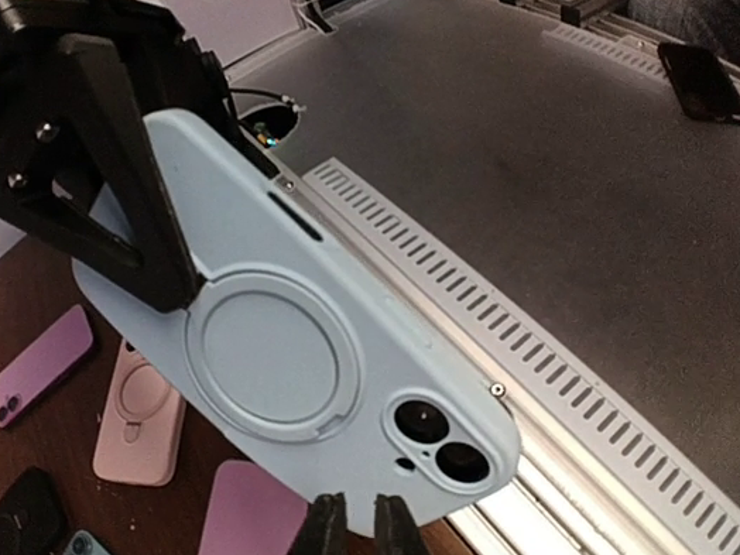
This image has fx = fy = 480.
How far is the spot at pixel x=343, y=465 from me, looking through this camera (centimeters)? A rough figure will do. Spell it out.

fourteen centimetres

Distance of the spot at pixel x=129, y=356 relative to the spot at pixel x=343, y=465 (centimeters)? A rough figure will do. Spell it out.

twenty-nine centimetres

camera to the spot at pixel x=44, y=317 distance pls
Answer in centimeters. A rough figure will do. Spell it out.

forty-three centimetres

Which is closer to where the photo was taken from, the spot at pixel x=533, y=322 or the spot at pixel x=619, y=548?

the spot at pixel x=619, y=548

